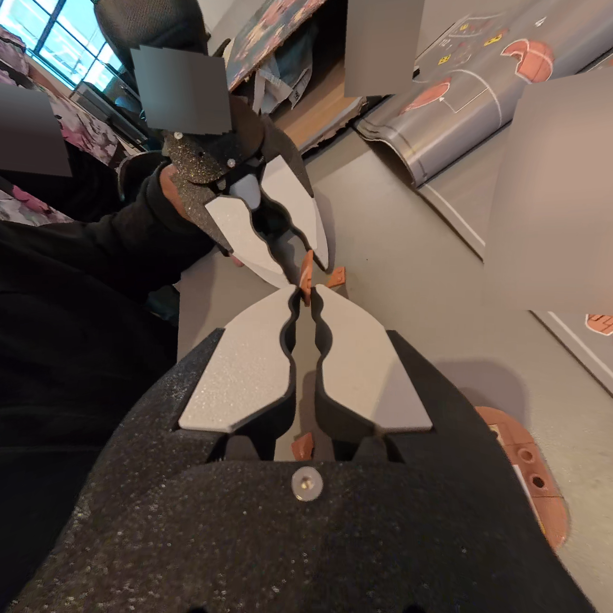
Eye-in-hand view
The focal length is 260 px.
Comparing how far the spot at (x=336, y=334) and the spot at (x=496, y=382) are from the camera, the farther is the spot at (x=496, y=382).
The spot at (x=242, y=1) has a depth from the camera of 67.3 inches.
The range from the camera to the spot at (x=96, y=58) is 142.5 inches.
